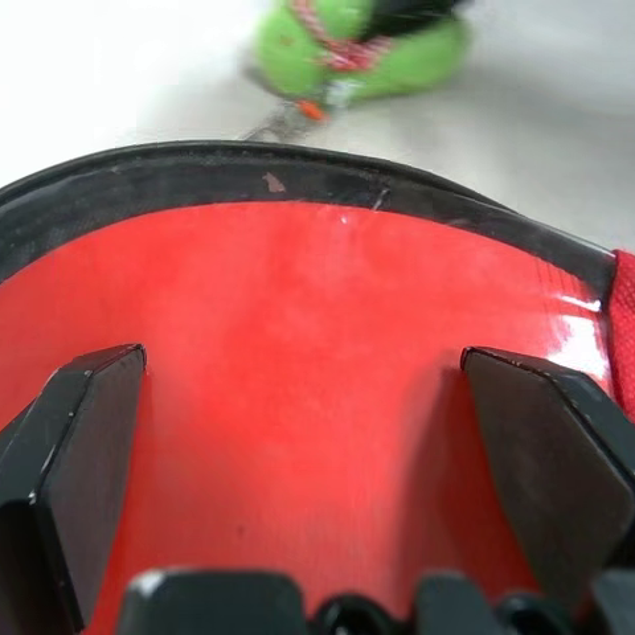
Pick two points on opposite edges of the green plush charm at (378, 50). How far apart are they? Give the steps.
Real span ≈ 7.5 cm
Edge pixels: (255, 50), (465, 50)
Span in the image = 465 - 255 = 210 px
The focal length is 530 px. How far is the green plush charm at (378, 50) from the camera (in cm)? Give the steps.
Distance = focal length × real span / span in the image = 530 × 7.5 / 210 = 18.9 cm
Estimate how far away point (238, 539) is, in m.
0.090
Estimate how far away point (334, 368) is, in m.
0.108
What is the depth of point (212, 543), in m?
0.090
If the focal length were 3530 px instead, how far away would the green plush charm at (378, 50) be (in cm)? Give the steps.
Distance = focal length × real span / span in the image = 3530 × 7.5 / 210 = 126.1 cm
